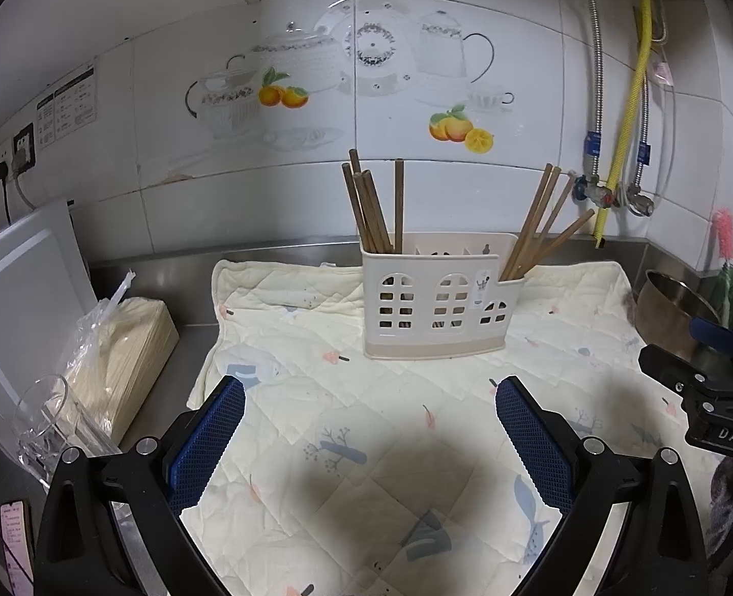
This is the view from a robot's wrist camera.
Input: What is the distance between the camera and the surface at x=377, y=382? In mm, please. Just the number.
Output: 354
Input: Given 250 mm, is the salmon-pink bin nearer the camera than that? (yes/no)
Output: not in view
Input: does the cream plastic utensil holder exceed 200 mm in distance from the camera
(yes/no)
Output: yes
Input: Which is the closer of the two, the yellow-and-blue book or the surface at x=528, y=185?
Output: not found
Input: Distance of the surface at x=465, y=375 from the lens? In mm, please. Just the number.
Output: 358
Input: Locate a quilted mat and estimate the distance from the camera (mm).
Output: x=393, y=435, 291 mm
